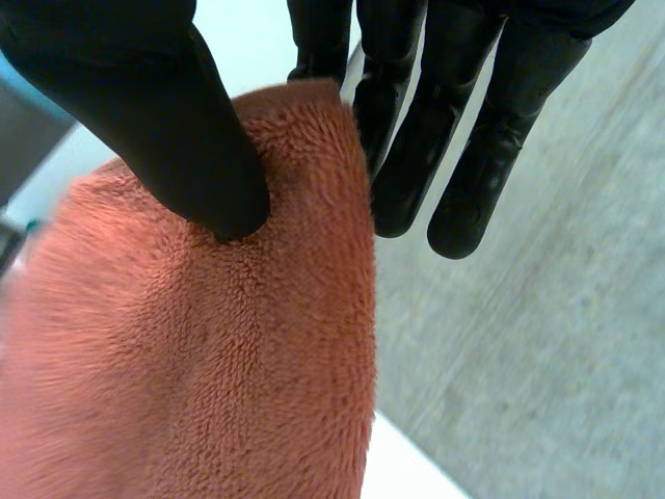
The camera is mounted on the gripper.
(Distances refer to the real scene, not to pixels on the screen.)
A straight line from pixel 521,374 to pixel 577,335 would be 103mm long.
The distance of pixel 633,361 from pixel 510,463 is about 232mm.
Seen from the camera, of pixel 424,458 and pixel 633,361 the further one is pixel 424,458.
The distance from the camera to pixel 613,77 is 650mm.
